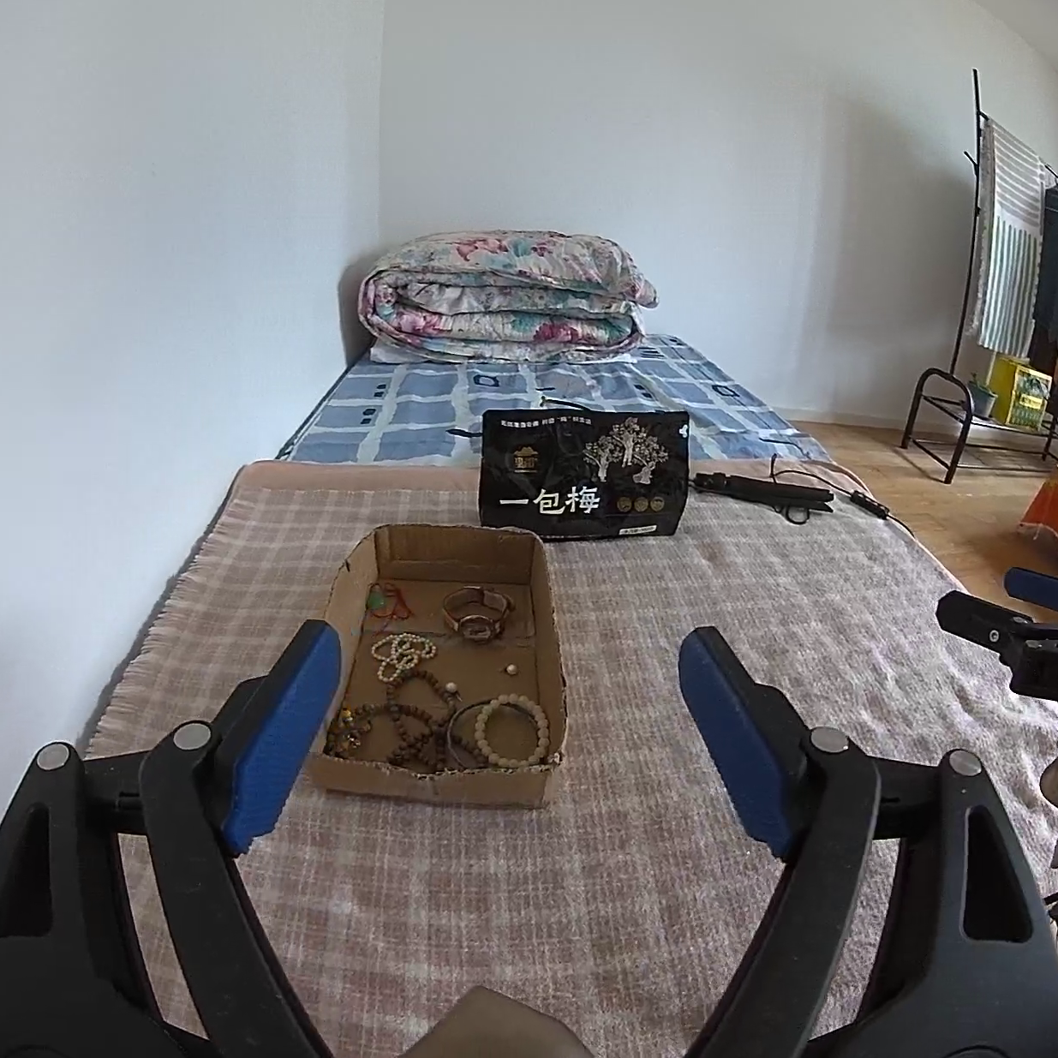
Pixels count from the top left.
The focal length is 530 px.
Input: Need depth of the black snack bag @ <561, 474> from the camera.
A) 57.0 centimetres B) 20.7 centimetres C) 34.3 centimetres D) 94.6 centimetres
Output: A
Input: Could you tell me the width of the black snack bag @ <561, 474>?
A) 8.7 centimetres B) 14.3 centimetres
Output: B
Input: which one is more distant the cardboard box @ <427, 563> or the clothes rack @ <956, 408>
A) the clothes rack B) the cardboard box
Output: A
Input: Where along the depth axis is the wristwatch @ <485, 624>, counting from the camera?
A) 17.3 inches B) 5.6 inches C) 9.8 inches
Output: A
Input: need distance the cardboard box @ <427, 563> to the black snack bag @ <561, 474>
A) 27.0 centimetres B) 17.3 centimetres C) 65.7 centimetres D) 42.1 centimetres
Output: B
